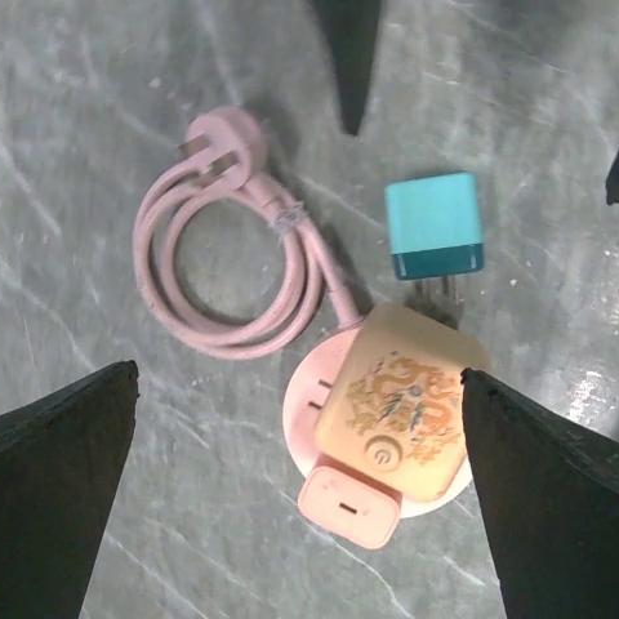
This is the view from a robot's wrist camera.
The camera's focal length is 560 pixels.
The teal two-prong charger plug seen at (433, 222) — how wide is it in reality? 1.6 inches
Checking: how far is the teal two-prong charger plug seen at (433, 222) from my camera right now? 9.9 inches
